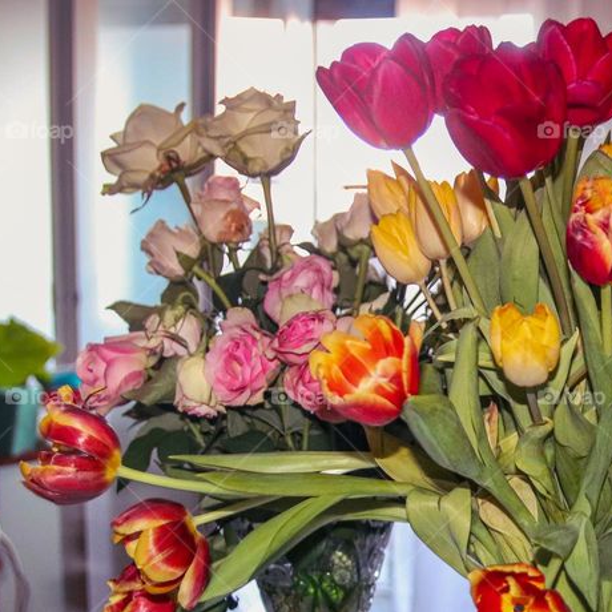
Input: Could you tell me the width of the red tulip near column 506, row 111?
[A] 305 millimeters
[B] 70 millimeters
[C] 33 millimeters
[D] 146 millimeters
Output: B
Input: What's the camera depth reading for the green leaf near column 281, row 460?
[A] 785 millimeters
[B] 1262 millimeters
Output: B
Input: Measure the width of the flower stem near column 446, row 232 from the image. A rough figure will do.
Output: 8 millimeters.
